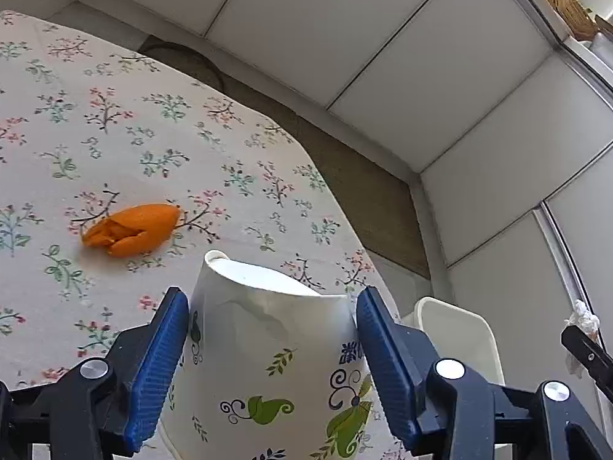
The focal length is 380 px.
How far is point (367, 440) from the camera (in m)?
0.293
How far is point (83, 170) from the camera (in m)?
0.292
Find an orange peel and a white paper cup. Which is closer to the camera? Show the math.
Orange peel: pixel (136, 230), depth ~ 27.8 cm
White paper cup: pixel (266, 410), depth ~ 9.1 cm
Depths: 9.1 < 27.8
Answer: white paper cup
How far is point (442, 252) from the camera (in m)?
0.981
